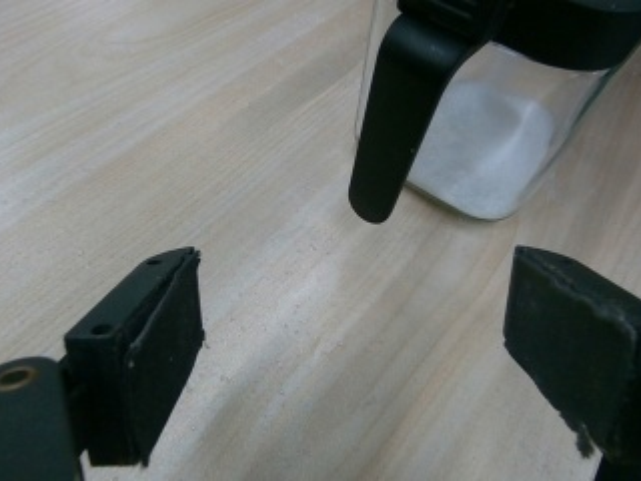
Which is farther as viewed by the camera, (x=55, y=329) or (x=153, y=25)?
(x=153, y=25)

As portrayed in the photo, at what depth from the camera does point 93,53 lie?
209 mm

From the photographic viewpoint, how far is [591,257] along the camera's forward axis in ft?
0.52

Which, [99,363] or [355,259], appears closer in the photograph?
[99,363]

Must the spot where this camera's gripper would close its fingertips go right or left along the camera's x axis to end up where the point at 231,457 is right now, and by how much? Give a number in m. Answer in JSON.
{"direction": "left", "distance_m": 0.033}

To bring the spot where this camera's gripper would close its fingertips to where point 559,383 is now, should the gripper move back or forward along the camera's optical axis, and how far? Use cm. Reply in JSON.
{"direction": "back", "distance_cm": 3.4}

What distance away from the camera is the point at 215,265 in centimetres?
14.7

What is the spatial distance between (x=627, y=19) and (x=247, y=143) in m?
0.13

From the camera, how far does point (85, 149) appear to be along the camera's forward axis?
0.17 m

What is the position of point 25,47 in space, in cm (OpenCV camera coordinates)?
(-14.2, -9.3, 20.8)

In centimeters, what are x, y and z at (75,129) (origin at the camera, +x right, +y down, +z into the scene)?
(-10.1, -4.6, 17.9)

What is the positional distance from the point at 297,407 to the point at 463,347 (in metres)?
0.06

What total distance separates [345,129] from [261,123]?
3.7 centimetres

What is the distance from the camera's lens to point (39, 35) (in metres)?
0.21

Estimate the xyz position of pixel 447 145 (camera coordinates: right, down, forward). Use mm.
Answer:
(42, -31, 143)

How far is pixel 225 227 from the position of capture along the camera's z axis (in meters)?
0.16

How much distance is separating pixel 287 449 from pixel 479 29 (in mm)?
115

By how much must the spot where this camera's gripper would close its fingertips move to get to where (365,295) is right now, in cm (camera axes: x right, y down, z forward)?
(0.5, 1.1, 3.2)

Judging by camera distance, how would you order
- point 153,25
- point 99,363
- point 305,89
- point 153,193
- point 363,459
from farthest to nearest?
point 153,25 → point 305,89 → point 153,193 → point 363,459 → point 99,363

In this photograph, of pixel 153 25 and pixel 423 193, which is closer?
pixel 423 193

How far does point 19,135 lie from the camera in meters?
0.17

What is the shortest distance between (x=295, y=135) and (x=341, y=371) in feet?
0.33

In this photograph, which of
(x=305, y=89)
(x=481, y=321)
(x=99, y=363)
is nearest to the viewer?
(x=99, y=363)

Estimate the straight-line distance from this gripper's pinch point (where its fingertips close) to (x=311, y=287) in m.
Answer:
0.04

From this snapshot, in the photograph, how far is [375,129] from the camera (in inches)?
4.58

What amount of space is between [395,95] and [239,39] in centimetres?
14.7

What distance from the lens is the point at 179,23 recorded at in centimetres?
22.7
